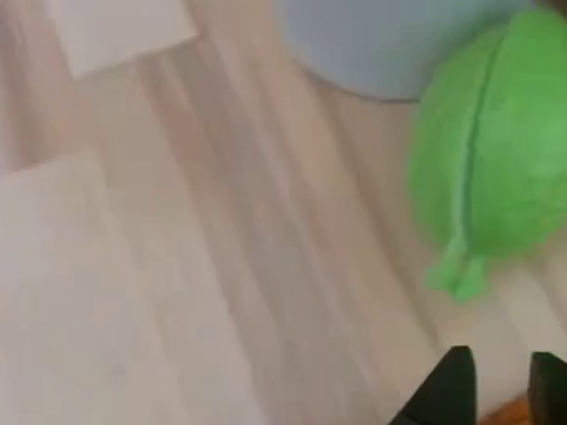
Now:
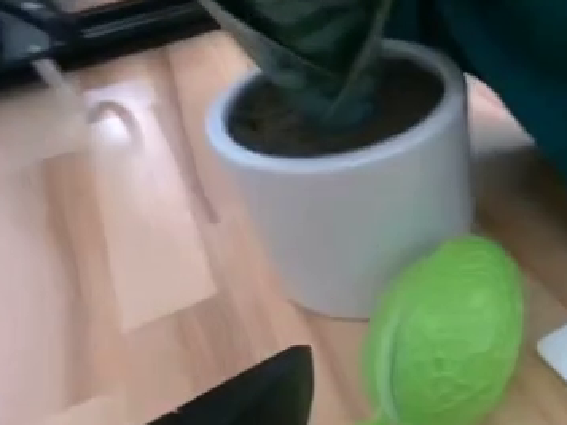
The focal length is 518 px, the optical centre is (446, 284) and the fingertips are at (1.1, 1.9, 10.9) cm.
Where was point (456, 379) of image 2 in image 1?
[546, 204]
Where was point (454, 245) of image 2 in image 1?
[533, 21]
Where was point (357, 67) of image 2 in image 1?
out of view
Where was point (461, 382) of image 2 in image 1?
[551, 208]
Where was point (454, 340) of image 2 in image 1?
[545, 156]
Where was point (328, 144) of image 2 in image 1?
out of view
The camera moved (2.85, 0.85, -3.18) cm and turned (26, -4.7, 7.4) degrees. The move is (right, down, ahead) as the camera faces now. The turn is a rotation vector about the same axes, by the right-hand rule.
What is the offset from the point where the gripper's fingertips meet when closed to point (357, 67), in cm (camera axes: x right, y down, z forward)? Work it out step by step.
Same point in image 1: out of view, so can't triangulate
Estimated depth ~ 16.4 cm
Right of the camera = (x - centre x) * depth / focal length = (357 - 446) * 16.4 / 518 = -2.8 cm
Down from the camera = (y - centre y) * depth / focal length = (67 - 284) * 16.4 / 518 = -6.9 cm
Offset = (right, down, depth) - fingertips = (-2.8, -6.9, 16.4) - (1.1, 1.9, 10.9) = (-3.9, -8.8, 5.5) cm
Would closing now pinch that exact spot? no
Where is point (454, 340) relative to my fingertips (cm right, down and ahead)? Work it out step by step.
Same point in image 1: (545, 156)
Lens distortion: small
With the camera's turn undone = (545, 156) rotated by (-26, 4.7, -7.4) degrees = (587, 380)
Disparity in x = 587 - 454 = 133 px
Pixels from centre = 587 - 446 = 141 px
Depth = (focal length * move right - pixels from centre * move ahead) / disparity = (518 * 2.85 - 141 * (-3.18)) / 133 = (1476.3 - (-448.38)) / 133 = 1924.68 / 133 = 14.5 cm
Right of the camera = (x - centre x) * depth / focal length = (454 - 446) * 14.5 / 518 = 0.2 cm
Down from the camera = (y - centre y) * depth / focal length = (340 - 284) * 14.5 / 518 = 1.6 cm
Offset = (right, down, depth) - fingertips = (0.2, 1.6, 14.5) - (1.1, 1.9, 10.9) = (-0.9, -0.3, 3.6) cm
Would closing now pinch that exact spot? no
